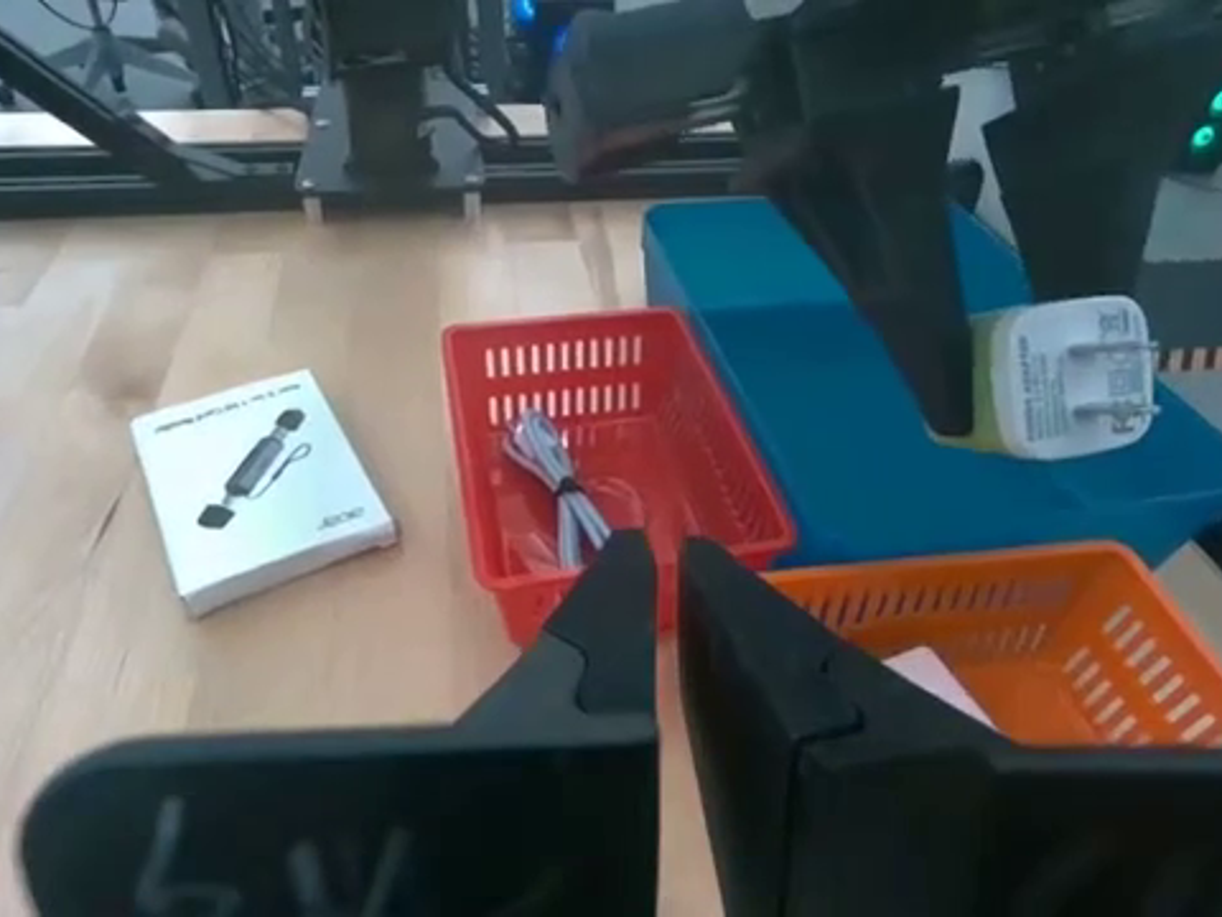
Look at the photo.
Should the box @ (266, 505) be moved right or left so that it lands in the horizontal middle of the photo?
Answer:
right
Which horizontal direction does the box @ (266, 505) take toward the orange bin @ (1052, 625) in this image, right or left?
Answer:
right
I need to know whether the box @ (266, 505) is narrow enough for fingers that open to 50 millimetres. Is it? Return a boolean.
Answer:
False
